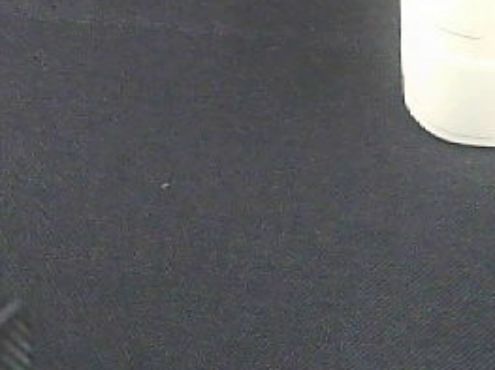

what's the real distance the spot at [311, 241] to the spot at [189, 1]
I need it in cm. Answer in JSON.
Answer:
{"result_cm": 13.6}
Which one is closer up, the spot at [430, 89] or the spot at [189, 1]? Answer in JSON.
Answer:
{"result": "spot at [430, 89]"}
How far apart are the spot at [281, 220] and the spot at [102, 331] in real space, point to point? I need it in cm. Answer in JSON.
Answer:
{"result_cm": 7.4}
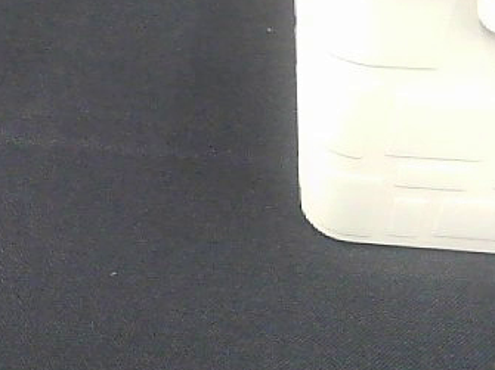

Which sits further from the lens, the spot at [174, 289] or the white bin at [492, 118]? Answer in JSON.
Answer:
{"result": "spot at [174, 289]"}
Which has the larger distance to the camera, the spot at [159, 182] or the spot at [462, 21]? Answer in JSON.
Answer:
{"result": "spot at [159, 182]"}
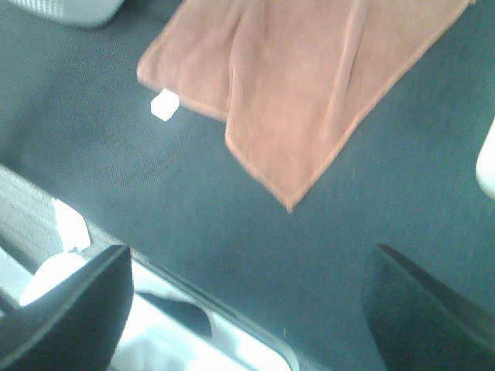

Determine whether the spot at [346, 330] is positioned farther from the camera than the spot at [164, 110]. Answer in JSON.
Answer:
{"result": false}
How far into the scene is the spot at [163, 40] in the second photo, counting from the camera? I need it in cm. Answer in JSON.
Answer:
{"result_cm": 47.1}
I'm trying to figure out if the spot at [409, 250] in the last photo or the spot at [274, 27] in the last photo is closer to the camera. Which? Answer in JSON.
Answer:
{"result": "spot at [409, 250] in the last photo"}
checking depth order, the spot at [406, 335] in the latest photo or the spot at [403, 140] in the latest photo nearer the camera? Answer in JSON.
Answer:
{"result": "spot at [406, 335] in the latest photo"}
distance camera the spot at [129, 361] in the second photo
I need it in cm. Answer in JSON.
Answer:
{"result_cm": 32.4}
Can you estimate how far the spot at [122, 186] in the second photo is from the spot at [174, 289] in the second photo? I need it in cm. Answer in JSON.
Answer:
{"result_cm": 7.3}
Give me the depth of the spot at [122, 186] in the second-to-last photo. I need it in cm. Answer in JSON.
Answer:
{"result_cm": 39.1}
